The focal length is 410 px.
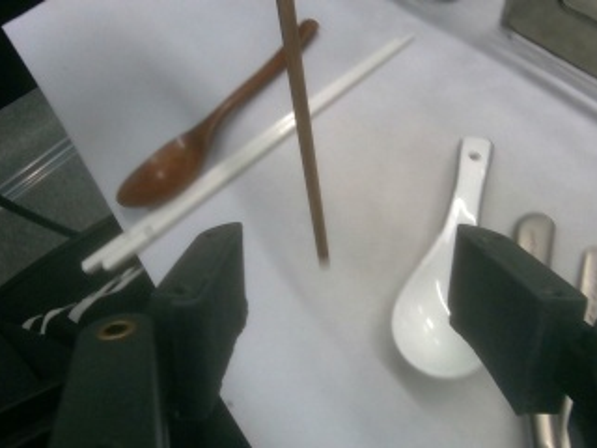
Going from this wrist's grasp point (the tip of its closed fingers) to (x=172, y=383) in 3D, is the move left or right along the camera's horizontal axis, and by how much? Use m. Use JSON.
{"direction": "left", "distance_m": 0.033}

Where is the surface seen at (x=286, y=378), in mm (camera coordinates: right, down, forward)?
(-6, 74, 195)

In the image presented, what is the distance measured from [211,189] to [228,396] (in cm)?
12.0

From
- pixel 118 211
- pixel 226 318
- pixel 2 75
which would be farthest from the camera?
pixel 2 75

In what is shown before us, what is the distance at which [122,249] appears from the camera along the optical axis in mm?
241

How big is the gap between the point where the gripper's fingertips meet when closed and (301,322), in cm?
10.3

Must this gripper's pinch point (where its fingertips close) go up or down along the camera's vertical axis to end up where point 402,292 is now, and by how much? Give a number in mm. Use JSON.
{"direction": "down", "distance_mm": 27}

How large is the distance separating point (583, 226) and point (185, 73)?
27.2 centimetres

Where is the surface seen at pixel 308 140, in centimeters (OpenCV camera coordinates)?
(0.6, -5.0, 24.3)

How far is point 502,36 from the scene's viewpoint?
0.26m

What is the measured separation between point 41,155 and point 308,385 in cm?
134.1

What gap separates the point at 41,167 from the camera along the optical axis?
1.23 meters

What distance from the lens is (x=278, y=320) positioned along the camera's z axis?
0.21m

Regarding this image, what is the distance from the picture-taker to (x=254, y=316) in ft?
0.69

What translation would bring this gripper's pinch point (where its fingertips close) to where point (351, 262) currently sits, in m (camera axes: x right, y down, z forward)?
(0.016, 0.013, 0.101)

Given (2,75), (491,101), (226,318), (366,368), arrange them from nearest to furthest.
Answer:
(226,318)
(366,368)
(491,101)
(2,75)

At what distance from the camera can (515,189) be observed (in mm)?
210

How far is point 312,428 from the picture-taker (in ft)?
0.60

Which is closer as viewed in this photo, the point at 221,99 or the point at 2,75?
the point at 221,99

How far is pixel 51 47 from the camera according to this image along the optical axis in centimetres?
35.0

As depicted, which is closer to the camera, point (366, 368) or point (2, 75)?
point (366, 368)

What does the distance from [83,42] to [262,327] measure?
0.966 ft

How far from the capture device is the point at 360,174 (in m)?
0.23

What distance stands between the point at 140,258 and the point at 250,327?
8.3cm

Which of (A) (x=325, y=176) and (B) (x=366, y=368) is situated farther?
(A) (x=325, y=176)

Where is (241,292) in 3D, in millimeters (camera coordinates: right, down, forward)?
(-14, 17, 100)

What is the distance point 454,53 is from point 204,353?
257 mm
